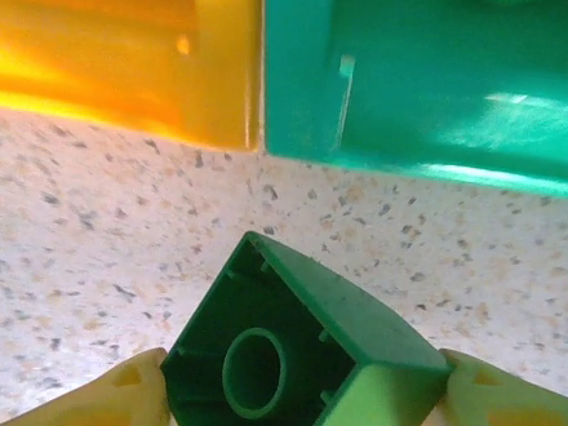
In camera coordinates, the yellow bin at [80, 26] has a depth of 10 cm.
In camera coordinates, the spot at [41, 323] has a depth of 15 cm.
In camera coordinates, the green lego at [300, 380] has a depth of 8 cm.
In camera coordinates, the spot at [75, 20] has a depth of 10 cm.
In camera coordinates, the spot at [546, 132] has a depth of 9 cm.
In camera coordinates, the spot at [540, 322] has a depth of 13 cm.
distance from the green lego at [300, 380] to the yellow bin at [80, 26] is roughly 8 cm
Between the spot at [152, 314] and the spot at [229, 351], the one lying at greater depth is the spot at [152, 314].
